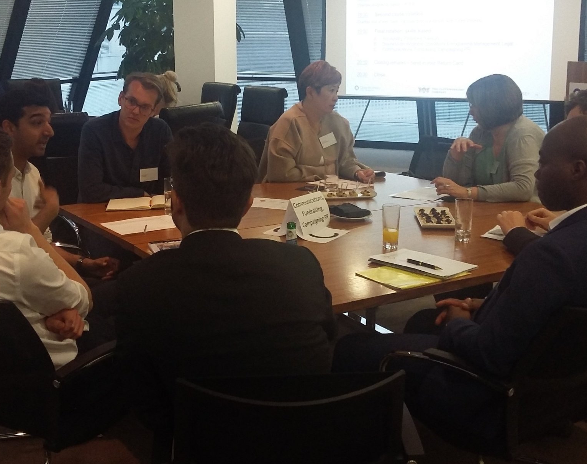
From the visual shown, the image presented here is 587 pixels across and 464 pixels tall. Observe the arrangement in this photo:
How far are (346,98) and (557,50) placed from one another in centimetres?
198

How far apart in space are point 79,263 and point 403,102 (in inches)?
232

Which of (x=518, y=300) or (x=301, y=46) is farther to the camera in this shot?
(x=301, y=46)

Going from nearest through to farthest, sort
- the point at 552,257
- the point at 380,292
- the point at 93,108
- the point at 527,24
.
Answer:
the point at 552,257
the point at 380,292
the point at 527,24
the point at 93,108

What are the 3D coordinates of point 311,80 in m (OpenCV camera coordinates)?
(0.11, -0.88, 3.98)

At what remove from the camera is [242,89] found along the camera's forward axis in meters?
8.68

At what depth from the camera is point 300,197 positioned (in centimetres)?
272

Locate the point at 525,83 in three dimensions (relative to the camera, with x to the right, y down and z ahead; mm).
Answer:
(1945, -1251, 5804)

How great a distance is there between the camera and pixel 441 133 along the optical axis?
25.7ft

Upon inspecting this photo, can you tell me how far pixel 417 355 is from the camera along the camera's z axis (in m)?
1.90

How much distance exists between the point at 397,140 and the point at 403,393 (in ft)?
23.2

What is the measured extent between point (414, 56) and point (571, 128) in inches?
178

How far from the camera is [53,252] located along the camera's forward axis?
7.35ft

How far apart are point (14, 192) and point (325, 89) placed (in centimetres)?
186

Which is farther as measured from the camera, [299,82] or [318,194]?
[299,82]

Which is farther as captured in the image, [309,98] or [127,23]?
[127,23]

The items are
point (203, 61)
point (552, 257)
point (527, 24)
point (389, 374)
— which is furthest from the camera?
point (203, 61)

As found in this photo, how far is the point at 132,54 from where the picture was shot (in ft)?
25.6

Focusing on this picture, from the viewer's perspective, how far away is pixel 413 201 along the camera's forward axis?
344 centimetres

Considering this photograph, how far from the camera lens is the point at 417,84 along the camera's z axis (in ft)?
20.6

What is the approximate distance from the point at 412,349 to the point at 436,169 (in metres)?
2.38

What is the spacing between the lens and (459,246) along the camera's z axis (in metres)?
2.70

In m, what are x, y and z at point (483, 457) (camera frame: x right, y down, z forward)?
(0.67, 0.80, 2.48)
